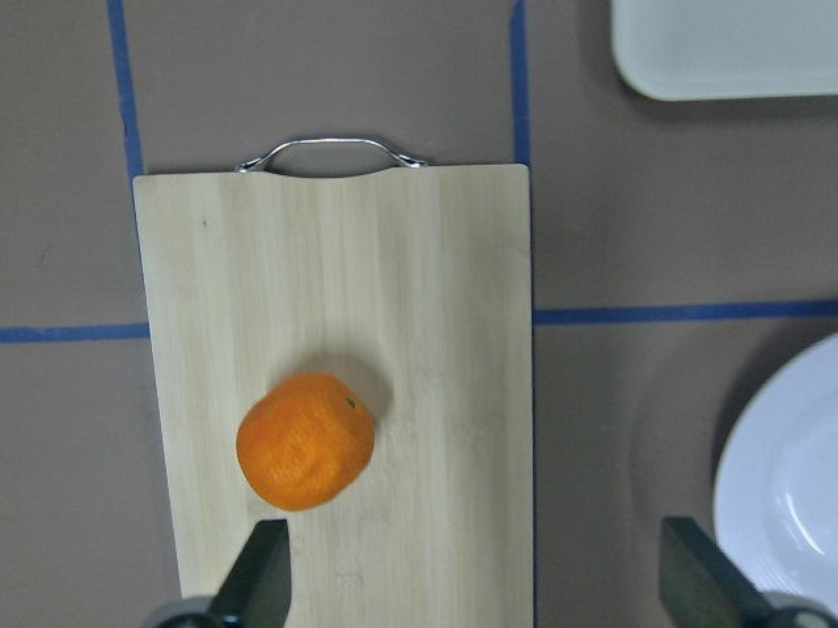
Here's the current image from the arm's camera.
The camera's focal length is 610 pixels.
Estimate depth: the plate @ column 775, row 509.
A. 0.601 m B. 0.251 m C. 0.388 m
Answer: C. 0.388 m
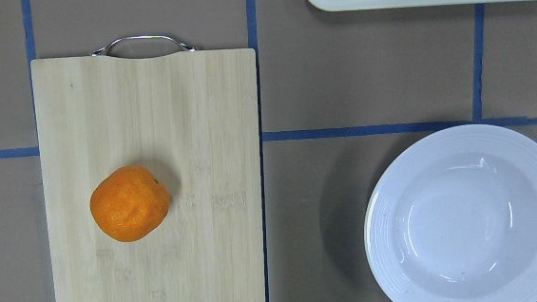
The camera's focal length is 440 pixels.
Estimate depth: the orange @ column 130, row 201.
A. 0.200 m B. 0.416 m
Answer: B. 0.416 m
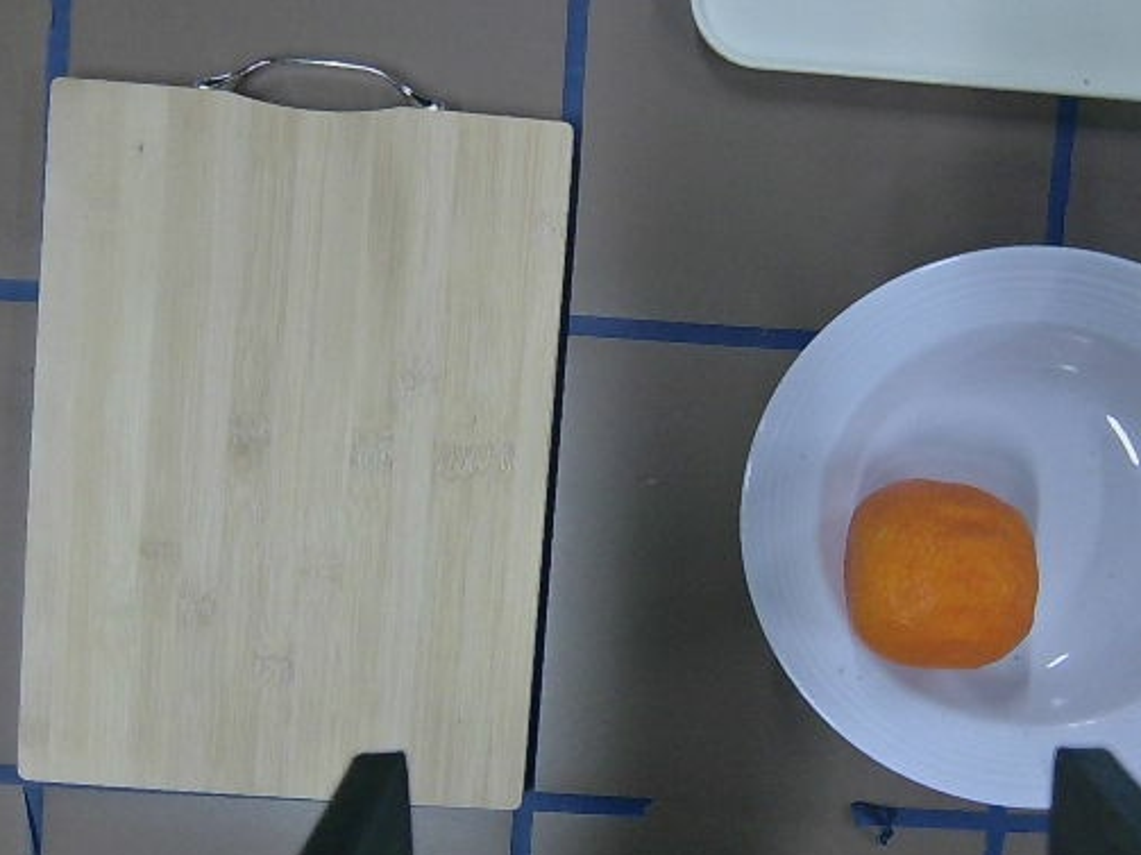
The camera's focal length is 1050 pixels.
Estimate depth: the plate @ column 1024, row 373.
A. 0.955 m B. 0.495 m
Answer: B. 0.495 m
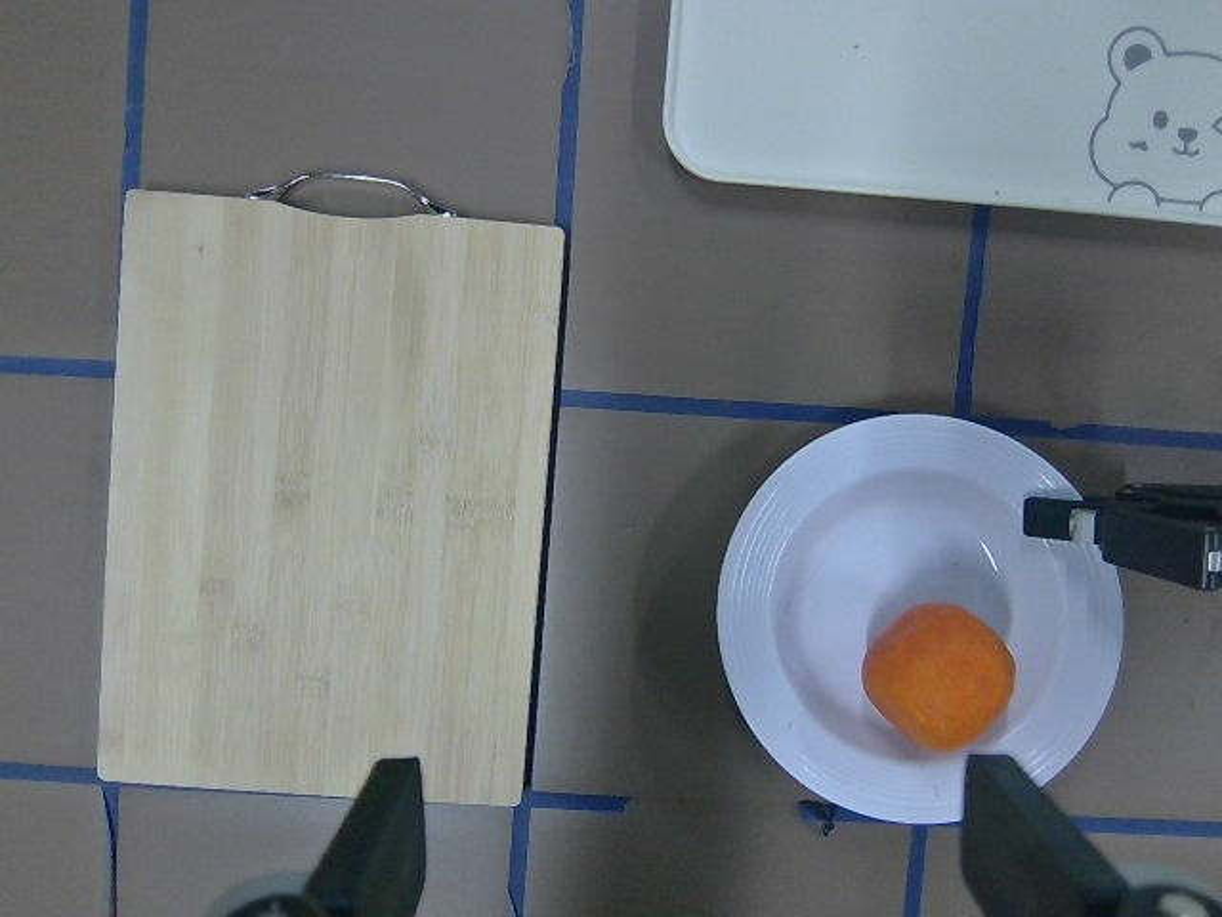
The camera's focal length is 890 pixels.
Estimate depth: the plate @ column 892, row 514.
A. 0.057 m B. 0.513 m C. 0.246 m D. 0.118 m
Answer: B. 0.513 m
